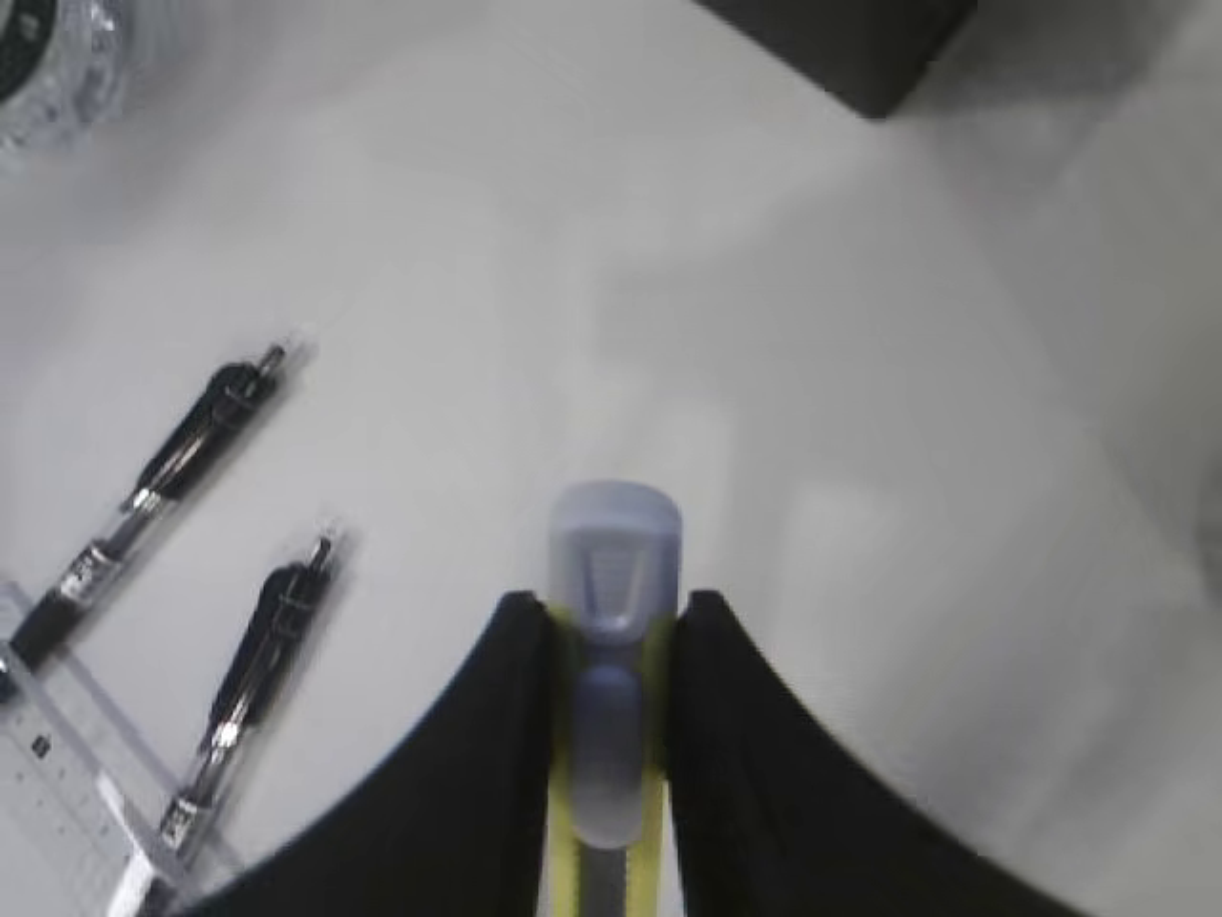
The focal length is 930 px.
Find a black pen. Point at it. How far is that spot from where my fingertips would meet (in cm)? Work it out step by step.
Where the fingertips would meet: at (605, 618), depth: about 12.1 cm
Black pen: at (239, 390), depth: about 26.0 cm
Ahead = object depth - fingertip depth = 26.0 - 12.1 = 13.9 cm
Right of the fingertips: about -10.2 cm
Down from the fingertips: about -3.4 cm
Distance = sqrt(ahead^2 + right^2 + down^2) = sqrt(13.9^2 + (-10.2)^2 + (-3.4)^2) = 17.6 cm
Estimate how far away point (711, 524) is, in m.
0.234
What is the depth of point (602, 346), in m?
0.246
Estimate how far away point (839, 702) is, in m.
0.222
